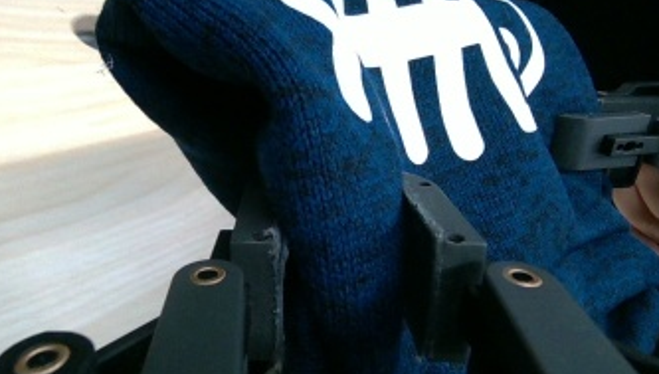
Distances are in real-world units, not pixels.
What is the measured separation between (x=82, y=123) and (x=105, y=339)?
6.25 inches

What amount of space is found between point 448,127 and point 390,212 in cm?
5.7

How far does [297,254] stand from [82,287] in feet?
0.704

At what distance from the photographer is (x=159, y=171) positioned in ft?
1.037

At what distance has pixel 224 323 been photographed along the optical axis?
0.060 meters

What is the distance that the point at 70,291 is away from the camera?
0.236 metres

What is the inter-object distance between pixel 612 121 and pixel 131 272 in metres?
0.267

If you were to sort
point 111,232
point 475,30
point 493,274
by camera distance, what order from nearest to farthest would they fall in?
point 493,274 → point 475,30 → point 111,232

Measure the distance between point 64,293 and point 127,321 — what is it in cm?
3.8

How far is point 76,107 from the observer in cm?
30.7

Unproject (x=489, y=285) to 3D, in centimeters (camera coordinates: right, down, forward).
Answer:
(2.5, 1.5, 6.9)

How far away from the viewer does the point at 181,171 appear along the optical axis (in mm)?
328

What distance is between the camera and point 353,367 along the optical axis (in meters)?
0.086

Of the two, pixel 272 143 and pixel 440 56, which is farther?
pixel 440 56

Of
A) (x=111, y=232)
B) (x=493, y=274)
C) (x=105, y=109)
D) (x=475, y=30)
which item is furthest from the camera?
(x=105, y=109)

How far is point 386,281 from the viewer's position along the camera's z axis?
0.285ft

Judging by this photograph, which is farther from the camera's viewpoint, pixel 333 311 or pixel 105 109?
pixel 105 109

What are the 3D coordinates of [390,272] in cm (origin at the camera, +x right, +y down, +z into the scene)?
(1.2, 1.7, 8.8)

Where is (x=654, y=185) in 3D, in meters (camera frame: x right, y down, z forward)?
(0.166, -0.001, 0.231)

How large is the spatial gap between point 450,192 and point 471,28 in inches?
2.73

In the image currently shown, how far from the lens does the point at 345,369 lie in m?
0.086

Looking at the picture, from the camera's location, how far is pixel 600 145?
0.192 meters

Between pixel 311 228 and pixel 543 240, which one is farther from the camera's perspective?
pixel 543 240
